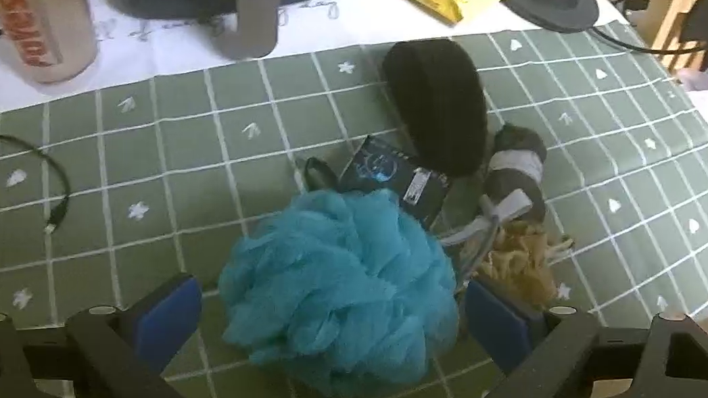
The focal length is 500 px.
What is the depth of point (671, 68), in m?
0.657
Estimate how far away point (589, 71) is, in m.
0.494
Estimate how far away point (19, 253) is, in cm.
30.6
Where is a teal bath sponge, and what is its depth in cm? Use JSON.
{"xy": [341, 292], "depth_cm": 23.3}
